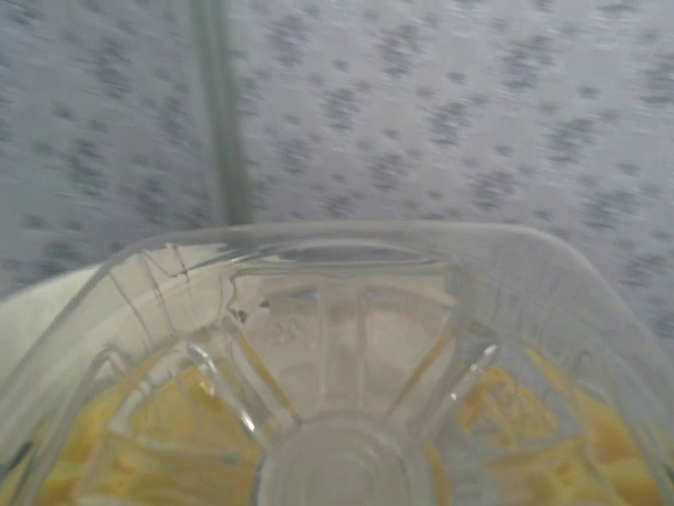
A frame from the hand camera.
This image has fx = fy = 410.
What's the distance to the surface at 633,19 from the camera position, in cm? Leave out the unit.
32.8
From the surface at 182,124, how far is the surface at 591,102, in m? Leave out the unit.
0.406
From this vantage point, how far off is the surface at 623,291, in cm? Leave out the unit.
46.6
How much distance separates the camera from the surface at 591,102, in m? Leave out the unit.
0.370
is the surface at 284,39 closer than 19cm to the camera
Nope
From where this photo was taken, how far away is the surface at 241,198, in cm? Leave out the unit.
55.5
